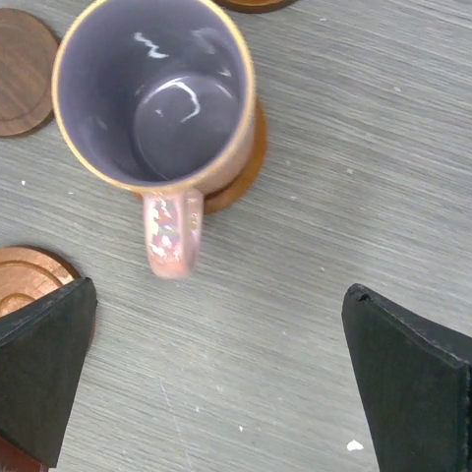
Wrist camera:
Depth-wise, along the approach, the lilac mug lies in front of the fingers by 156 mm.
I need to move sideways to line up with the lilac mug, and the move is 51 mm left.
